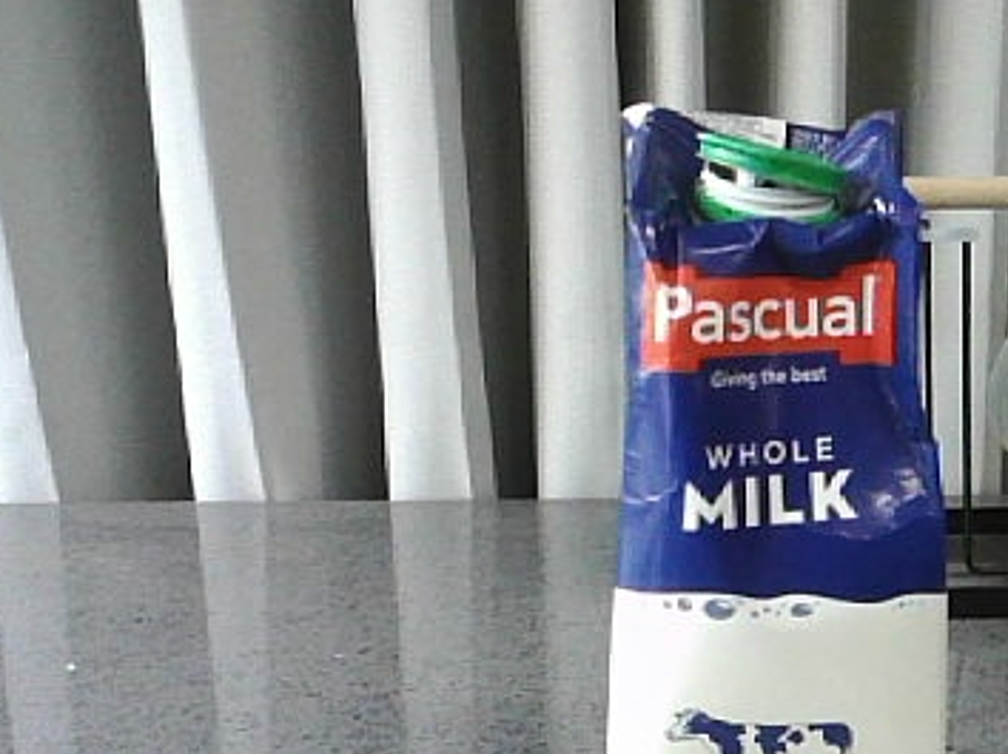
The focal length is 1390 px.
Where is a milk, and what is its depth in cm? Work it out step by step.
Location: (778, 576)
Endpoints: (618, 568), (943, 575)
Span in the image = sqrt((943 - 618)^2 + (575 - 568)^2) = 325 px
True span ≈ 6.5 cm
Depth = focal length * true span / span in the image = 1390 * 6.5 / 325 = 27.8 cm
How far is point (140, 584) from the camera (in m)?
0.63
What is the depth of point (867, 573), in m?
0.28
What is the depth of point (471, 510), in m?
0.74
